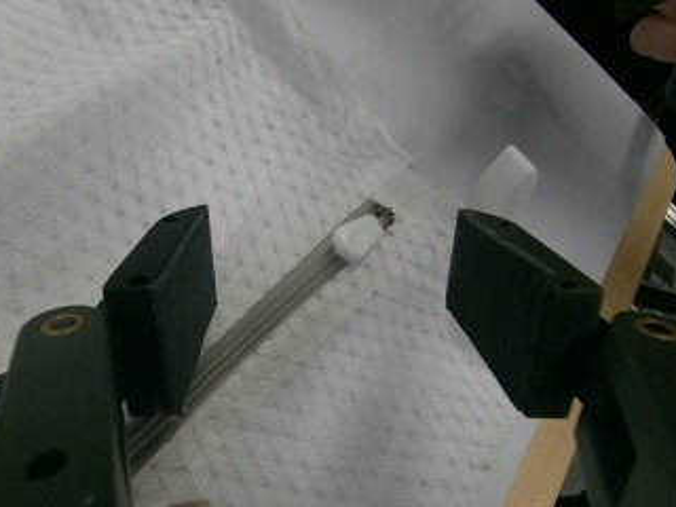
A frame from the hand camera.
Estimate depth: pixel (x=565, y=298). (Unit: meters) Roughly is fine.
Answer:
Roughly 0.08 m
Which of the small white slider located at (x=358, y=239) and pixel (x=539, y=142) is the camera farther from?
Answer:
Pixel (x=539, y=142)
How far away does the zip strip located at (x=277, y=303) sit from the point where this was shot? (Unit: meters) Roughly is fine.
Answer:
Roughly 0.14 m
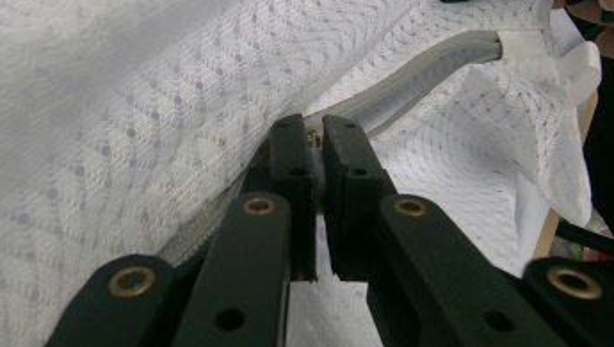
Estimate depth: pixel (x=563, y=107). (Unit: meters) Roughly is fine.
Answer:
Roughly 0.15 m
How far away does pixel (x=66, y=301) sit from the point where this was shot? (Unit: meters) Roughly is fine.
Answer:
Roughly 0.08 m
